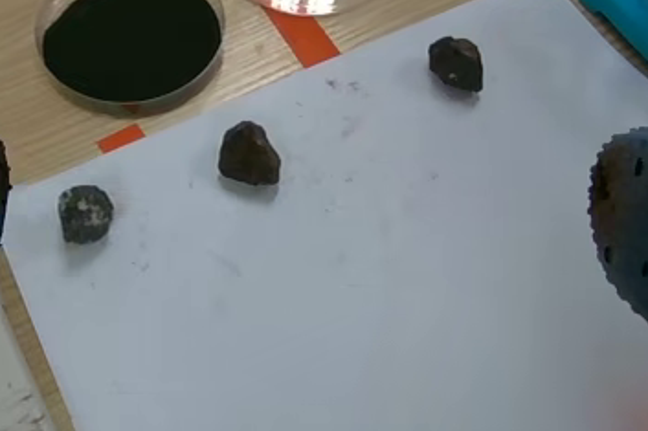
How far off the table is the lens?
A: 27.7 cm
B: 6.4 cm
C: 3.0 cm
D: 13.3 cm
A
